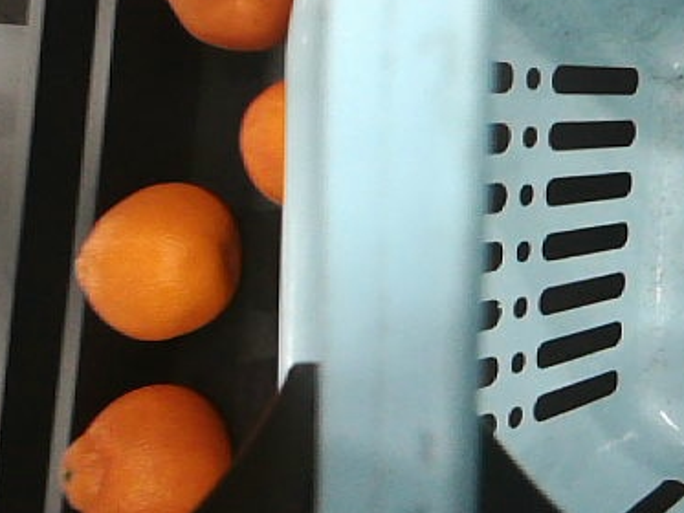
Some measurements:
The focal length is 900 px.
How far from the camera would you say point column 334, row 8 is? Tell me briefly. 3.0 inches, roughly.
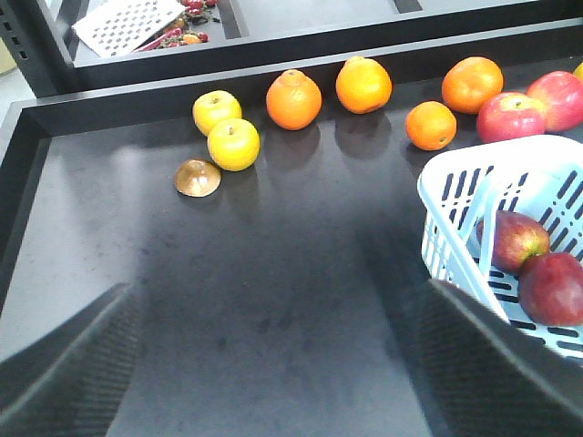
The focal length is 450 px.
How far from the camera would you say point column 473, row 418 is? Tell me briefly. 3.7 inches, roughly.
